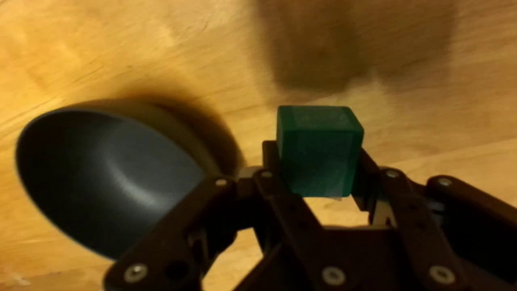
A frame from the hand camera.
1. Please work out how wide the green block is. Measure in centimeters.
About 3.8 cm.
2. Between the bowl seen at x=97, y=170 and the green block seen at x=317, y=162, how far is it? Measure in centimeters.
About 24.4 cm.
